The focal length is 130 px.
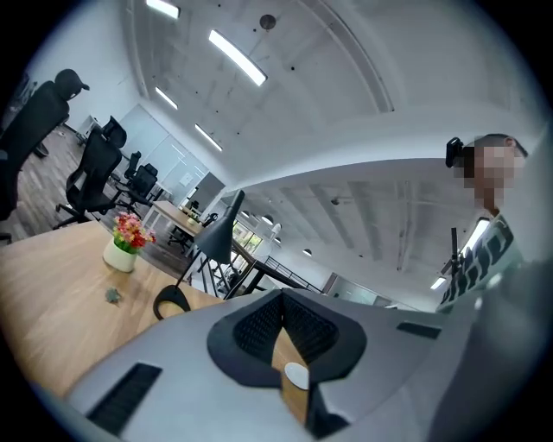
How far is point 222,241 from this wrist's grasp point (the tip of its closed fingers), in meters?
0.329

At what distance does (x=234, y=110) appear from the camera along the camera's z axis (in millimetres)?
2965

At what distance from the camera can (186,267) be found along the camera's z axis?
2008 millimetres

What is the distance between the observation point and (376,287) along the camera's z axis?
173.76 inches

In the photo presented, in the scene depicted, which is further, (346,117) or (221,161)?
(221,161)

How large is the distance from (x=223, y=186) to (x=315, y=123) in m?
4.543

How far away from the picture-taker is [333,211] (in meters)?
4.540

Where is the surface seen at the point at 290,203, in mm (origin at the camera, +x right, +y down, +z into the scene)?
(508, -871, 5585)

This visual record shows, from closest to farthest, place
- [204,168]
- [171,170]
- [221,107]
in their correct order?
[221,107], [171,170], [204,168]

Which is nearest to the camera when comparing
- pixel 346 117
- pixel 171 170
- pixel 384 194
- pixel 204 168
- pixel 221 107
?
pixel 346 117

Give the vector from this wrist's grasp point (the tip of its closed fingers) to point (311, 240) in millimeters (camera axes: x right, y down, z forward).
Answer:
(1994, 1007, 7755)

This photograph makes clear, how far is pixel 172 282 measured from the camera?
0.468 meters

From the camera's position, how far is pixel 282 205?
6234 millimetres

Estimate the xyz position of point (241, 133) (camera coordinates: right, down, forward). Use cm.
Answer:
(-124.2, -298.8, 372.2)

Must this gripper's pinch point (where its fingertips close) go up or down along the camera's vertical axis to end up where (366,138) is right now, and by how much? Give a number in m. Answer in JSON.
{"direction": "up", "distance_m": 1.021}

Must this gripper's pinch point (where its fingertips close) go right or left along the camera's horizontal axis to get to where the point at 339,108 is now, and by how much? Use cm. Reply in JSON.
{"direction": "right", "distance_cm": 101.6}

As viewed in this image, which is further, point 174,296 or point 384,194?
point 384,194

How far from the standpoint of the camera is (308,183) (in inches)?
65.00

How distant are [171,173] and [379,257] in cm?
886.5

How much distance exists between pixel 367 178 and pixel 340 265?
19.563 feet

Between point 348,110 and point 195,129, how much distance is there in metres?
5.298

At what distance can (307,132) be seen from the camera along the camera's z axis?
2499mm

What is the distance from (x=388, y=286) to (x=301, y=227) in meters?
5.015

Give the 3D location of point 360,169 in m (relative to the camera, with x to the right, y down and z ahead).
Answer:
(0.725, -0.478, 0.999)

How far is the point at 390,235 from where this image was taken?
3.296 meters

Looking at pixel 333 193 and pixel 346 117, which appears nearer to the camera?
pixel 346 117

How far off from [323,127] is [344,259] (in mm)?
5850
